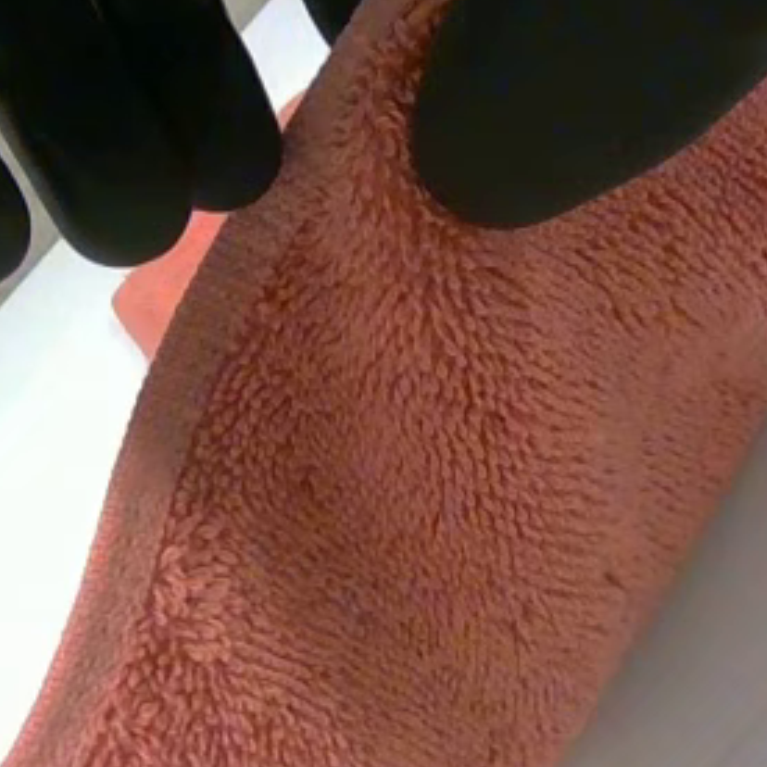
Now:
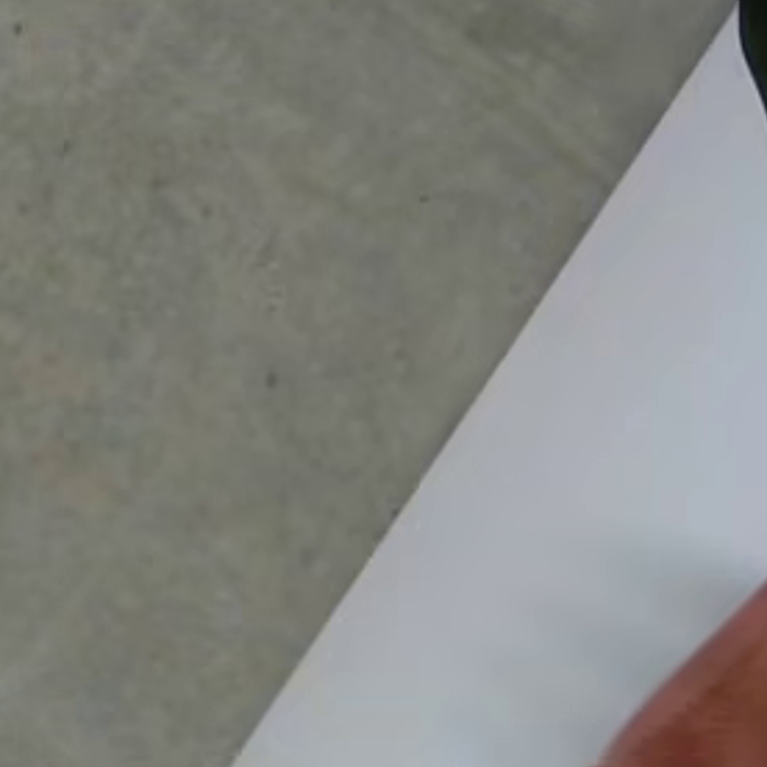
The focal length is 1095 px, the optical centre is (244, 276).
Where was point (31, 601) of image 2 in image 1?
out of view
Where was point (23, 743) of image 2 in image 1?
out of view
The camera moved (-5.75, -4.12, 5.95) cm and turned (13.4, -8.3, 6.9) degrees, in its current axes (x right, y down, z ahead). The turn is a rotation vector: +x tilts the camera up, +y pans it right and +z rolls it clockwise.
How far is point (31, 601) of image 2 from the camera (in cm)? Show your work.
Same point in image 1: out of view, so can't triangulate
Estimated depth ≈ 56.7 cm
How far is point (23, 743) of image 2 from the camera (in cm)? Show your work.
Same point in image 1: out of view, so can't triangulate
Estimated depth ≈ 56.4 cm
